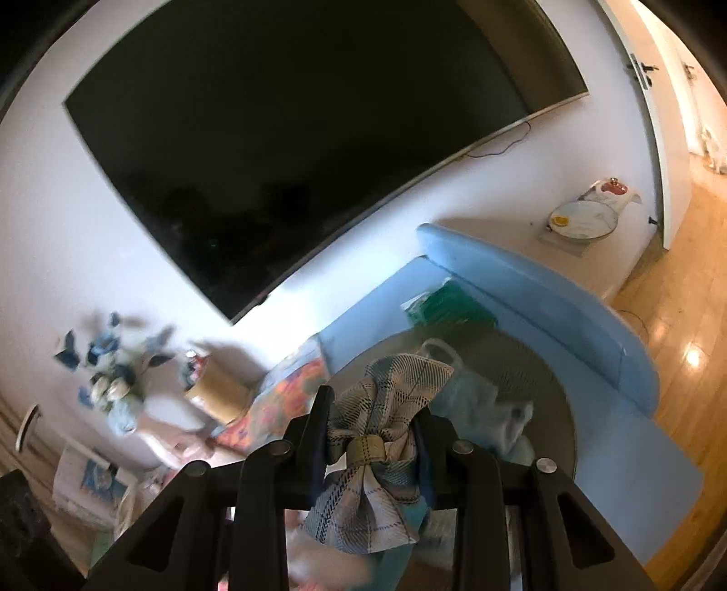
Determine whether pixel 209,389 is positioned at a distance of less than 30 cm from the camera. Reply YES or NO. NO
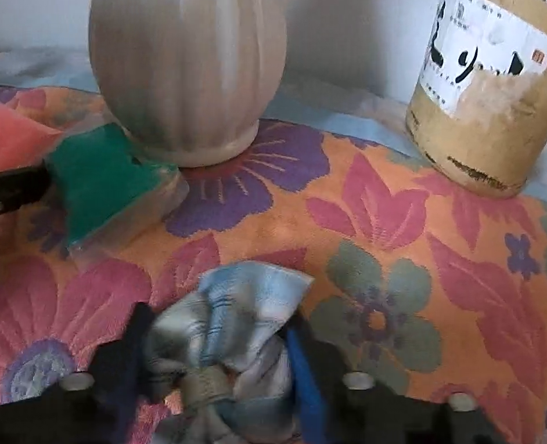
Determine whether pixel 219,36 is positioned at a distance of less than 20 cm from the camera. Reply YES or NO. YES
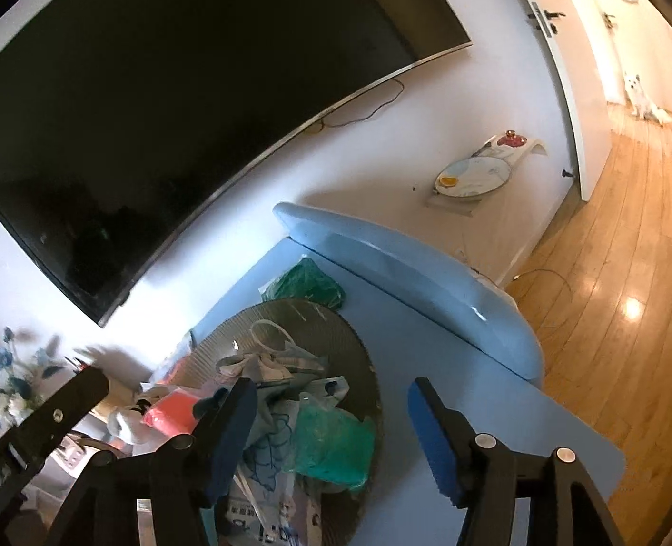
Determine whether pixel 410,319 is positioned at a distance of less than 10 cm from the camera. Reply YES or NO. NO
